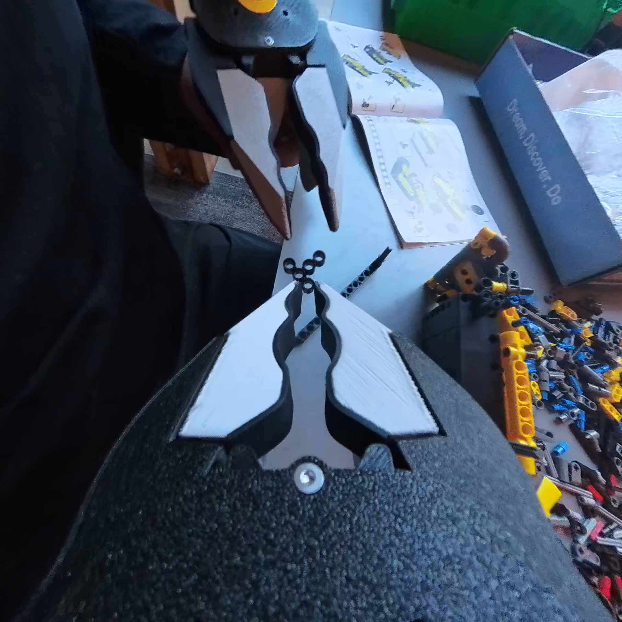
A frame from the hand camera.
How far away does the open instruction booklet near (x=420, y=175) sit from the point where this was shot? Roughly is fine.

29 cm.

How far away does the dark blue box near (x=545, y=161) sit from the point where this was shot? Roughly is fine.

28 cm.

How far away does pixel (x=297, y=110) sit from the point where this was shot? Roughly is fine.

16 cm.

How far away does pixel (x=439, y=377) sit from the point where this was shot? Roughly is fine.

8 cm.

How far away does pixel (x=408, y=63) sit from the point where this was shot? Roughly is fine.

37 cm.

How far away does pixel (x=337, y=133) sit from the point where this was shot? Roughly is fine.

17 cm.

